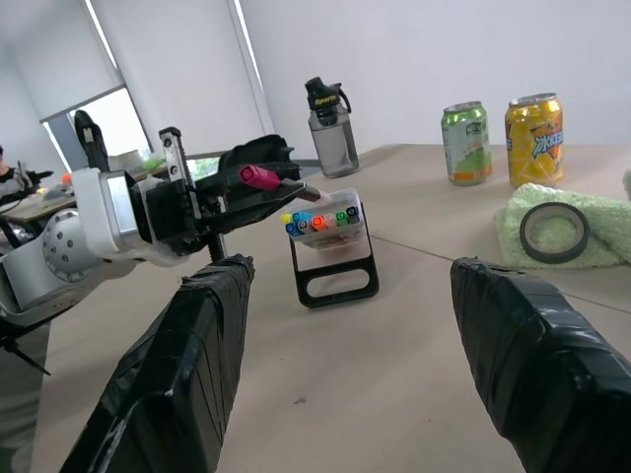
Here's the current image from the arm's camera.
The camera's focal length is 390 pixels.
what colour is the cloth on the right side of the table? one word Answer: Green
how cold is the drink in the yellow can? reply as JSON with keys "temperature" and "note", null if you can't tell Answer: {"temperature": null, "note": "can't tell the temperature from a photo"}
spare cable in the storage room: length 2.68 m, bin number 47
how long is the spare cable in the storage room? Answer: The spare cable is 2.68 m long.
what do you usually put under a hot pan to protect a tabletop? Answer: A trivet or heat-proof mat
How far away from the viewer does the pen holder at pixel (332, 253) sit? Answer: 40.0 cm
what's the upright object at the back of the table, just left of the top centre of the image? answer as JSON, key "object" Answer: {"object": "water bottle"}
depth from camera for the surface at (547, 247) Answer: 31.5 cm
